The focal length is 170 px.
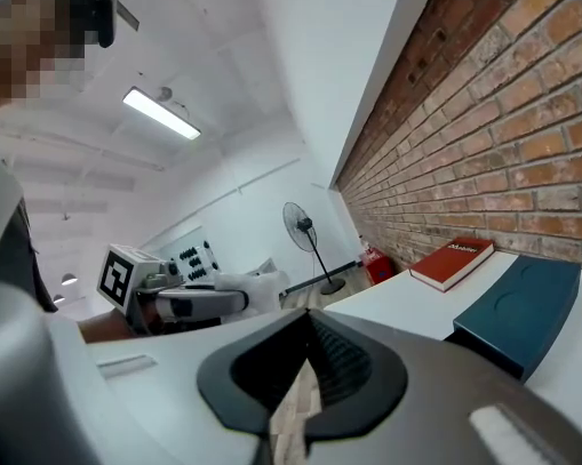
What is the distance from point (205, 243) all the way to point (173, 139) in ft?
6.823

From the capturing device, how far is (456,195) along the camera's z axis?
0.439 metres

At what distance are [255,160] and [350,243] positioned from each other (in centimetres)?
225.9

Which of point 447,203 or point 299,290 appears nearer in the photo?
point 447,203

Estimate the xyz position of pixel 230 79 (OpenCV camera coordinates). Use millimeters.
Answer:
(-860, -2013, 1777)

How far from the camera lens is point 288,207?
9.212 ft

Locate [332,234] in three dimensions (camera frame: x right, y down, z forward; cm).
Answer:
(71.3, 4.2, 292.6)

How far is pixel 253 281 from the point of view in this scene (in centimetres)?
21.3

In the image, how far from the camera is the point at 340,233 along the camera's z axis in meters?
2.900

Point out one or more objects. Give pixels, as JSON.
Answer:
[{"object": "box sleeve", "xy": [519, 310]}]

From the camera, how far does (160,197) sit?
339.4cm

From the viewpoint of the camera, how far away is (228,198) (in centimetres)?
315.3

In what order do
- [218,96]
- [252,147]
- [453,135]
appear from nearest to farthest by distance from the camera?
[453,135] < [218,96] < [252,147]

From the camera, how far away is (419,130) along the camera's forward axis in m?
0.484

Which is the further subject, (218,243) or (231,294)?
(218,243)

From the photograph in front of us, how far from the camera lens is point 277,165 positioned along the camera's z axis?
293.7 centimetres

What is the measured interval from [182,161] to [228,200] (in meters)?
1.421

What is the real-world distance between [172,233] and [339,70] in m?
4.137
